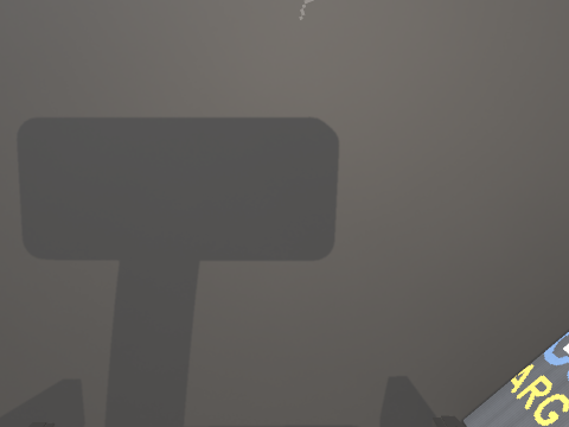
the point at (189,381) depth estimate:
13.1 cm.
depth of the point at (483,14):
11.6 cm.
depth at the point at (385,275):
12.7 cm.
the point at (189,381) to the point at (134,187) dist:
5.0 cm.
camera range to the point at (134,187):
12.0 cm.
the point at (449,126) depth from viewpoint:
12.0 cm.
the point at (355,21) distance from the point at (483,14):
2.8 cm.
